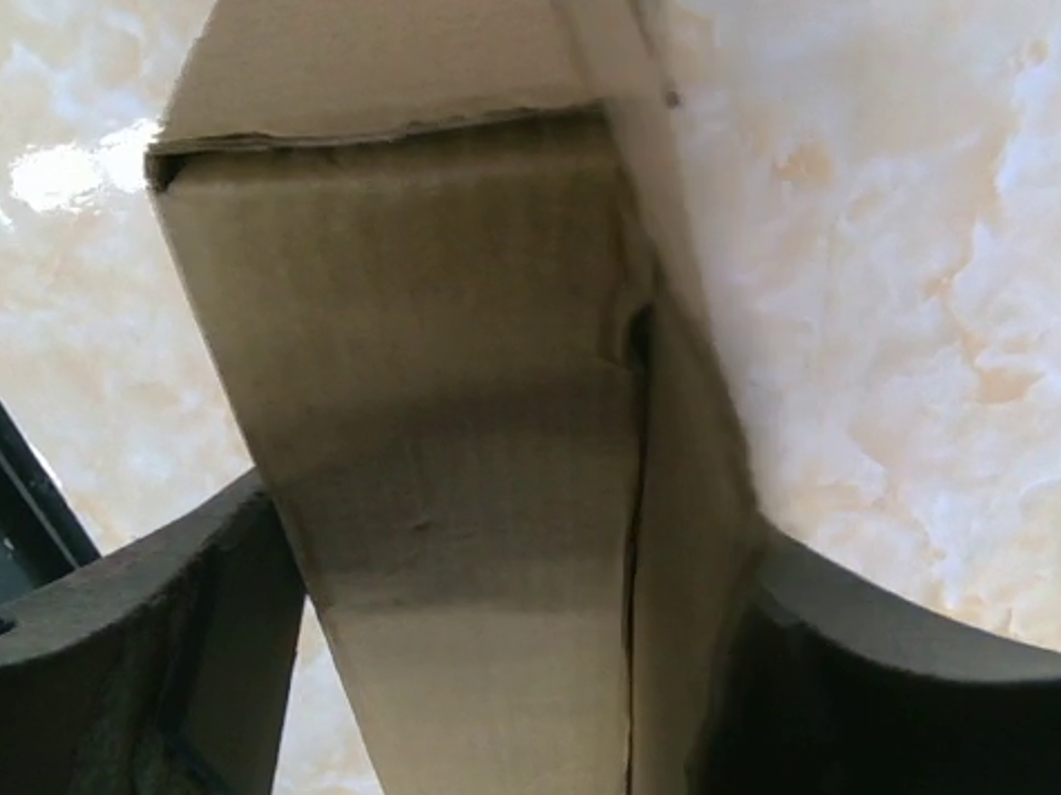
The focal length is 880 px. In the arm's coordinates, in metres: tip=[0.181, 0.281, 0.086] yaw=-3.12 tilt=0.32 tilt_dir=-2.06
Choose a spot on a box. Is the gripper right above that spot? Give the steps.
Box: pixel (389, 177)
Going straight down, the gripper lands at: (474, 458)
Gap right in the picture: about -0.013 m
Gap up in the picture: about 0.066 m
Picture right, in the arm's axes = (cos(yaw), sin(yaw)) = (cos(-3.12), sin(-3.12)) = (-1.000, -0.022)
Picture up, in the arm's axes = (-sin(yaw), cos(yaw)) = (0.022, -1.000)
Move = gap right * picture right + gap up * picture up = -0.013 * (-1.000, -0.022) + 0.066 * (0.022, -1.000) = (0.014, -0.066) m
Goal = tip + move = (0.181, 0.281) + (0.014, -0.066) = (0.195, 0.215) m
Distance to move = sqrt(0.014^2 + (-0.066)^2) = 0.067 m
Lined up (within 0.02 m)? 0.067 >= 0.02, so no
